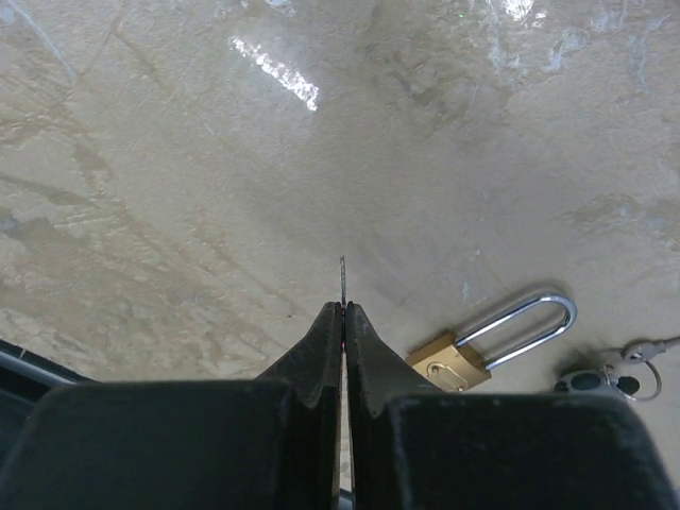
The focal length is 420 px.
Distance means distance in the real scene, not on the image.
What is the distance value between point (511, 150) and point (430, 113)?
1.17 inches

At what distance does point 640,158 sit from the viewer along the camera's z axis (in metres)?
0.13

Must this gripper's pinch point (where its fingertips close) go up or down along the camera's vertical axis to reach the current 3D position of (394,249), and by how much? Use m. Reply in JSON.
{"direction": "up", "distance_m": 0.023}

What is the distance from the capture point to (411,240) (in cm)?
15.8

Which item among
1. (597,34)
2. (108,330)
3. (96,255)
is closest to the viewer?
(597,34)

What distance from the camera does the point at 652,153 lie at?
13.2cm

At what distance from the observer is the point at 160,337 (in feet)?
0.66

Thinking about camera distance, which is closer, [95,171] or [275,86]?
[275,86]

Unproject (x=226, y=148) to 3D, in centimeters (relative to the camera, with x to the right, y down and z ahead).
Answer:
(-4.1, -3.8, 14.1)

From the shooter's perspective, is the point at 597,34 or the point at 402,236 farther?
the point at 402,236

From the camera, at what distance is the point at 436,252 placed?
0.16m

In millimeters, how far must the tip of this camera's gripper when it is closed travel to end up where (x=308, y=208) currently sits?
40

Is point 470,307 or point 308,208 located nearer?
point 308,208

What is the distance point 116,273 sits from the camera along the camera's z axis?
178 mm

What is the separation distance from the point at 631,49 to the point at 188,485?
146 mm

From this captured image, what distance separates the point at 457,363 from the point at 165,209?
0.444ft

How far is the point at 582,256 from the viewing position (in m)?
0.16

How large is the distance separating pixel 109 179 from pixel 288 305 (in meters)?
0.08

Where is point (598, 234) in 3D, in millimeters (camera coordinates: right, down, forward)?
(91, -10, 151)

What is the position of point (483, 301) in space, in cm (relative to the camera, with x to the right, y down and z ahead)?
(5.6, 1.6, 17.4)

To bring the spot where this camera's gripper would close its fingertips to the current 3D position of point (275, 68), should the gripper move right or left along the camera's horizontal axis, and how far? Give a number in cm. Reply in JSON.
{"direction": "left", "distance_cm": 2.0}

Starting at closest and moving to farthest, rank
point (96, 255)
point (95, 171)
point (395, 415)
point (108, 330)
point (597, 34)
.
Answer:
point (395, 415) < point (597, 34) < point (95, 171) < point (96, 255) < point (108, 330)

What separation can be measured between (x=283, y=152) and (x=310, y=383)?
8.8 cm

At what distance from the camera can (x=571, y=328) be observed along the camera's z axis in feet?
0.59

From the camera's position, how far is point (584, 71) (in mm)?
120

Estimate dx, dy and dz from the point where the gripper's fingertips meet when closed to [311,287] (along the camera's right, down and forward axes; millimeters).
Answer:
(-14, -7, 26)

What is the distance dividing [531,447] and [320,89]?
120mm
